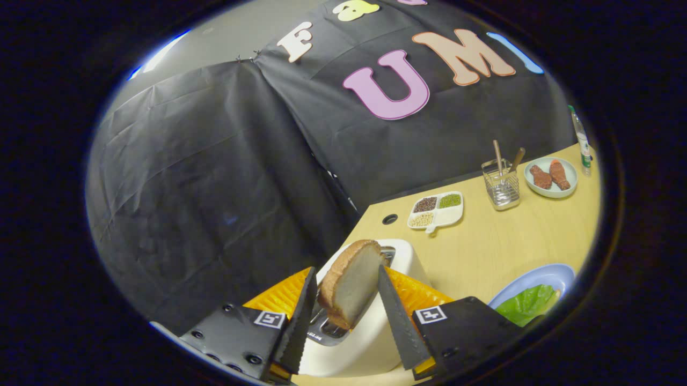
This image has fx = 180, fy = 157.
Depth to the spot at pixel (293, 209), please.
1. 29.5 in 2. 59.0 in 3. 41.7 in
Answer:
1. 29.5 in
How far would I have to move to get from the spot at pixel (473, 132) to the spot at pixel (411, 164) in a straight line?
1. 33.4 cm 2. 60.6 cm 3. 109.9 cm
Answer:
1. 33.4 cm
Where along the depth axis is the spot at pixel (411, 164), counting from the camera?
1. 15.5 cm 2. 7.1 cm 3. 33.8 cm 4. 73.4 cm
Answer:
4. 73.4 cm
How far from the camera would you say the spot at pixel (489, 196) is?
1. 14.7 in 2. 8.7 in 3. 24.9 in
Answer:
1. 14.7 in
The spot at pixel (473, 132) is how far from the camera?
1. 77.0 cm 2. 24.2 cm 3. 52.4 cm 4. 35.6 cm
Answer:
3. 52.4 cm
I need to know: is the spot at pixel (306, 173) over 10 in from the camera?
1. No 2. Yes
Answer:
2. Yes
